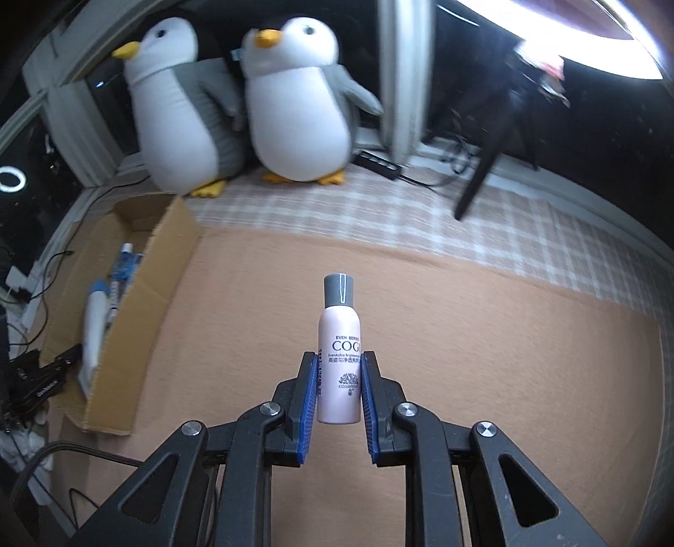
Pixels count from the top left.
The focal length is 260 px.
Q: What's the distance to the pale pink spray bottle at <339, 333> from the camera position? Use millimeters. No need to be exact.
A: 116 mm.
Q: How far back from the lens is point <462, 435>? Use millimeters. No need to be exact.
A: 68 mm.
Q: From this vantage point, how far off is the tan mat at <485, 358>? Use millimeters. No need to be exact.
A: 190 mm.
Q: Along the viewing direction, how far away is the black stand leg at <480, 176>? Use millimeters. No need to be exact.
A: 221 mm.
Q: Which has the larger distance to the camera, point <193, 409> or point <463, 262>?
A: Point <463, 262>.
Q: Please tell me the depth of the open cardboard box at <139, 294> as seen from the camera. Use millimeters. No need to be exact.
A: 187 mm.
Q: Please give distance of the pale pink spray bottle at <339, 333> from the tan mat at <485, 358>. Use millimeters. No need to be exact.
A: 149 mm.
Q: camera to point <517, 412> distance pls
Use millimeters. No need to be exact.
A: 164 mm.
